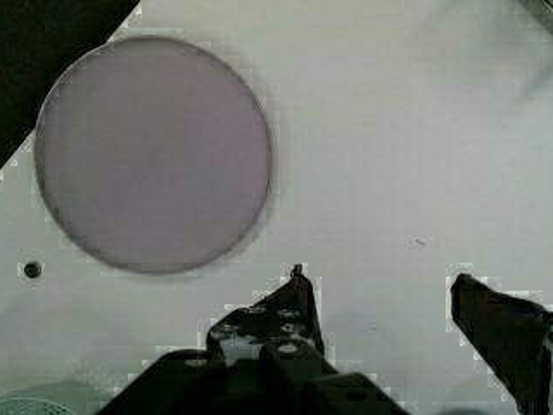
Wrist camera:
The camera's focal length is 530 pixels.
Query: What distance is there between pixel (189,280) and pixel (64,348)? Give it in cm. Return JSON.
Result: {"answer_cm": 13.9}
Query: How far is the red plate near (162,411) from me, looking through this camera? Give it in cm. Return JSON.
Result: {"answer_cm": null}
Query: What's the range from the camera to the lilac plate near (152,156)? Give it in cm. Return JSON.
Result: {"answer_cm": 51.1}
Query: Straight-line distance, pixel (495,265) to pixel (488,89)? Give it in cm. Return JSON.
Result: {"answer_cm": 18.3}
